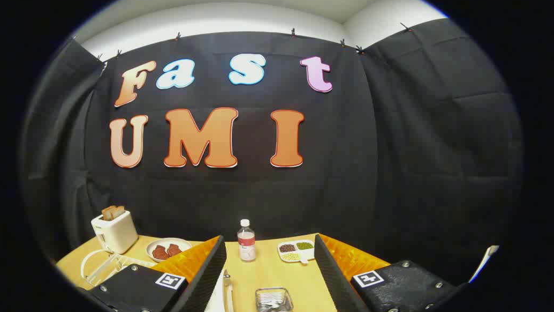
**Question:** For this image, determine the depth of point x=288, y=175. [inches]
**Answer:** ~31.6 in

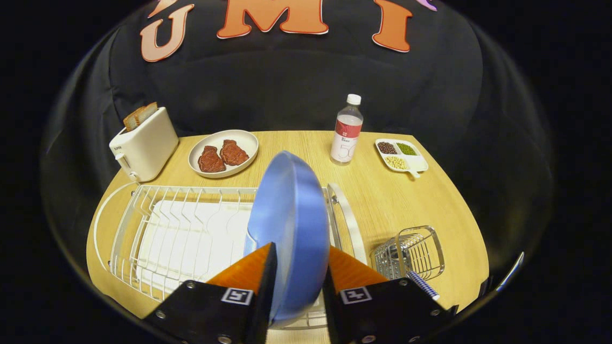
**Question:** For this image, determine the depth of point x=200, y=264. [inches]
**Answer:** ~8.5 in

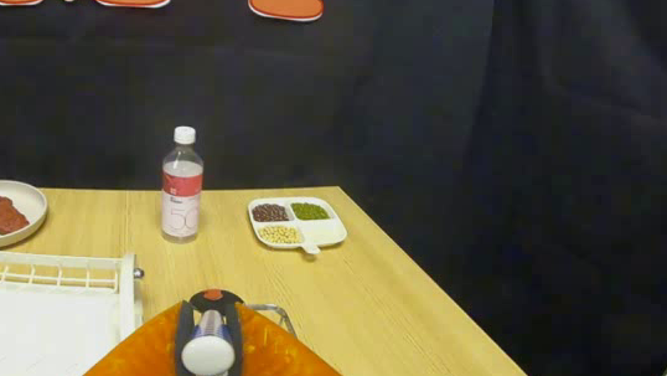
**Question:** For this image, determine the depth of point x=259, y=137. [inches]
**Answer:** ~32.3 in

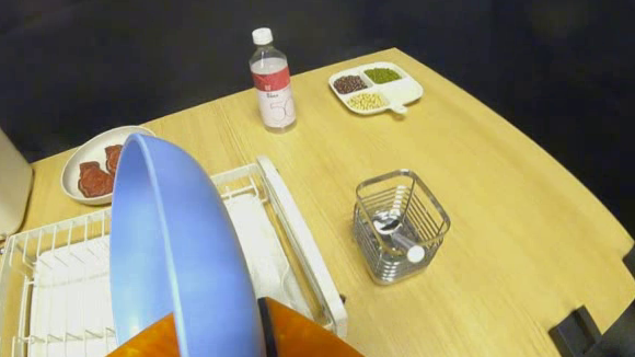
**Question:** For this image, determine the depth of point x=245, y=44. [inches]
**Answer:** ~28.2 in

